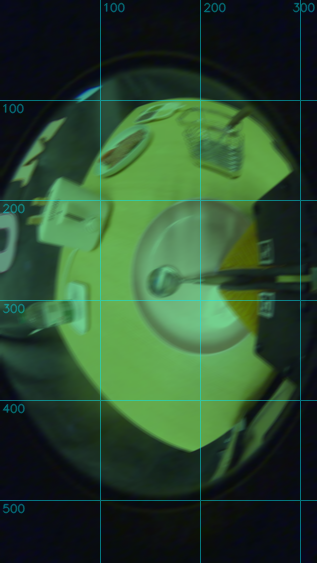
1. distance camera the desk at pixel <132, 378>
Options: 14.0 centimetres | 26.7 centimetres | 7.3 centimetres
26.7 centimetres
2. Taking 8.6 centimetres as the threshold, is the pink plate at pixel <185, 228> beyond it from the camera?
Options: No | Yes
Yes
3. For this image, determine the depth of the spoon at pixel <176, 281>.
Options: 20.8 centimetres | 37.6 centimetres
20.8 centimetres
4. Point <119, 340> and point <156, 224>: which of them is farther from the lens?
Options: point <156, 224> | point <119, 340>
point <119, 340>
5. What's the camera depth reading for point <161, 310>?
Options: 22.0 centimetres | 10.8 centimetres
22.0 centimetres
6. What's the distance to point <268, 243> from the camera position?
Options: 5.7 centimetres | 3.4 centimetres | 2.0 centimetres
5.7 centimetres
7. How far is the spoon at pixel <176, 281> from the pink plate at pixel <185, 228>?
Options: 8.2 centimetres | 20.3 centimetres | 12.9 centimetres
8.2 centimetres
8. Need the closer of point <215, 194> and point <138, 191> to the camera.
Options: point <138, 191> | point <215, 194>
point <215, 194>
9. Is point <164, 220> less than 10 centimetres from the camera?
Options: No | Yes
No
